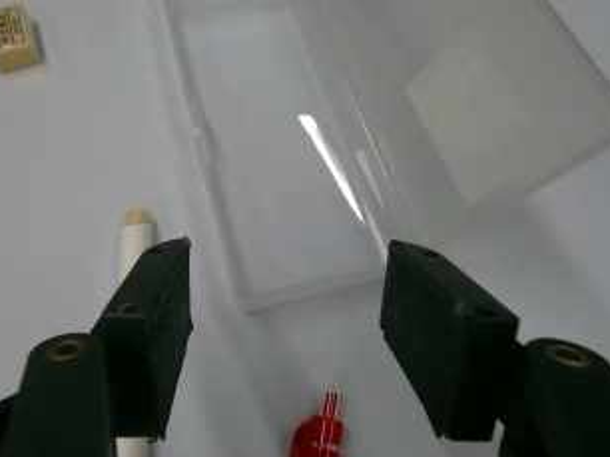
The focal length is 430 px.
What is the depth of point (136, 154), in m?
0.202
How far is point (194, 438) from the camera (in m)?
0.153
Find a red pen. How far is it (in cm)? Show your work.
Position in the image: (319, 446)
Edges: (296, 432), (342, 439)
Size in the image = sqrt((342 - 296)**2 + (439 - 432)**2) = 47 px
Physical size ~ 1.5 cm
Distance from the camera = focal length * physical size / size in the image = 430 * 1.5 / 47 = 13.7 cm
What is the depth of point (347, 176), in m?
0.193
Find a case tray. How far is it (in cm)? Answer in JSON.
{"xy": [272, 180], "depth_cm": 19.4}
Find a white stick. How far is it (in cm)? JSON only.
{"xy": [134, 240], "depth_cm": 17.3}
